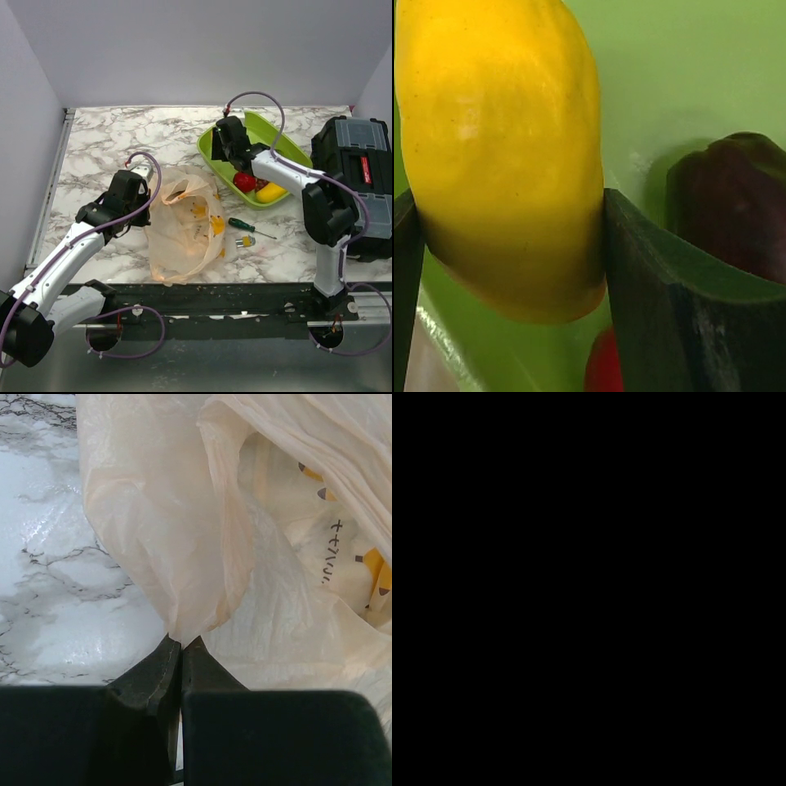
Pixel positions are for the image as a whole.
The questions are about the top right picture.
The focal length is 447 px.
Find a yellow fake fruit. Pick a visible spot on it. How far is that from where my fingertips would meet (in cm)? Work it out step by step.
Where the fingertips would meet: at (517, 199), depth ≈ 14.9 cm
Yellow fake fruit: at (498, 127), depth ≈ 11.2 cm
Ahead = object depth - fingertip depth = 11.2 - 14.9 = -3.7 cm
Right of the fingertips ≈ -0.3 cm
Down from the fingertips ≈ -2.3 cm
Straight-line distance = √(ahead² + right² + down²) = √((-3.7)² + (-0.3)² + (-2.3)²) = 4.4 cm
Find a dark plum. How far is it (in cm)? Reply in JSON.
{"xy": [752, 206], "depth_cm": 17.5}
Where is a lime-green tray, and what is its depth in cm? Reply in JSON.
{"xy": [714, 2], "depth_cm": 24.6}
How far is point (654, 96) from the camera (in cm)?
24.4
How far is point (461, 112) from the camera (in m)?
0.110
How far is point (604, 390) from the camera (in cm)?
18.4
